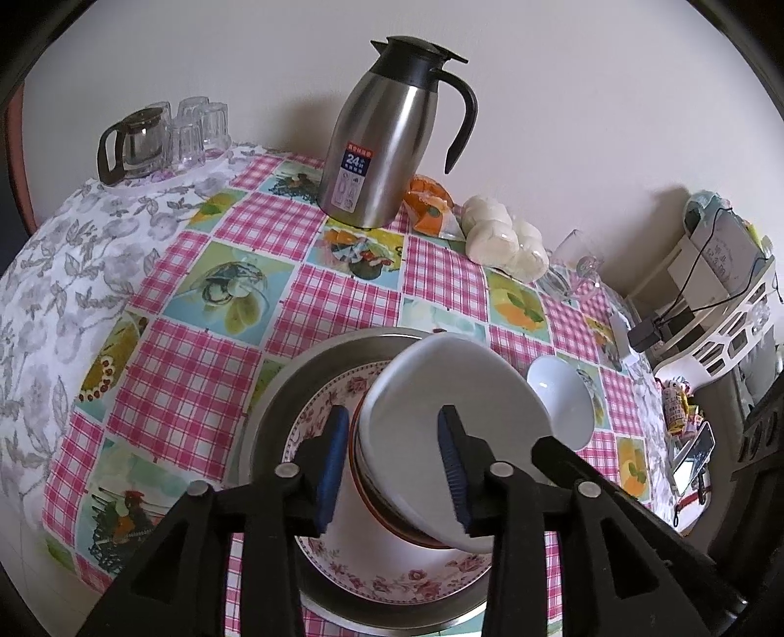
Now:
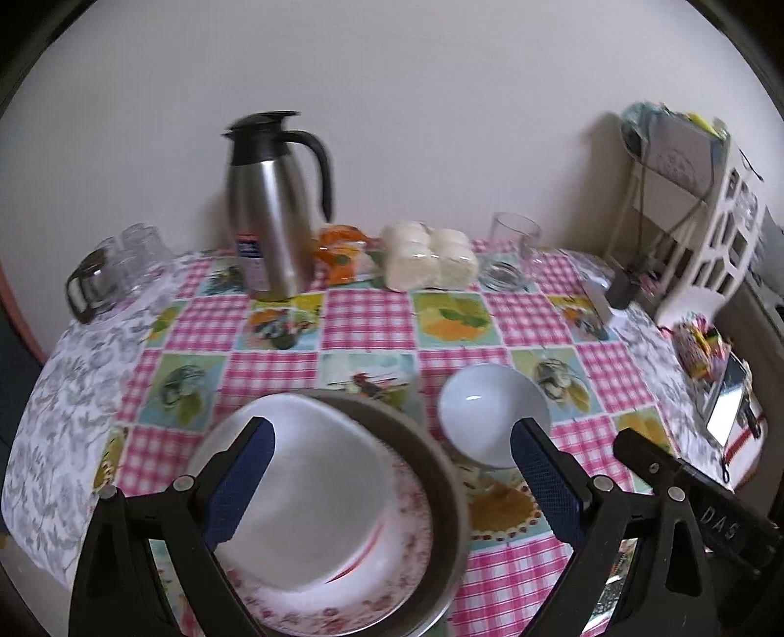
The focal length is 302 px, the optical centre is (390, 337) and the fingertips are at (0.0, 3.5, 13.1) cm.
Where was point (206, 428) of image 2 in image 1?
[262, 343]
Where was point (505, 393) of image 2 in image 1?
[561, 389]
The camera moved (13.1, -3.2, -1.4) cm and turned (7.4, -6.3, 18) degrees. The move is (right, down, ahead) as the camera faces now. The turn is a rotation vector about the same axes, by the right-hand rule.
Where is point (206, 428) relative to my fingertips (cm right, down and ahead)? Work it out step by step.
Same point in image 1: (262, 343)
Lens distortion: too large to triangulate
Estimated depth ≈ 28.4 cm
Right of the camera ≈ -20.9 cm
Down from the camera ≈ 10.3 cm
From the fingertips = (right, down, depth) - fingertips = (-20.9, 10.3, 28.4) - (0.0, 3.5, 13.1) = (-20.9, 6.8, 15.3) cm
Between the fingers? no
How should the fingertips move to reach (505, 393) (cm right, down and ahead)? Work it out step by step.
Same point in image 1: (561, 389)
Lens distortion: too large to triangulate
Estimated depth ≈ 30.2 cm
Right of the camera ≈ 12.2 cm
Down from the camera ≈ 6.0 cm
From the fingertips = (right, down, depth) - fingertips = (12.2, 6.0, 30.2) - (0.0, 3.5, 13.1) = (12.2, 2.5, 17.1) cm
Between the fingers? no
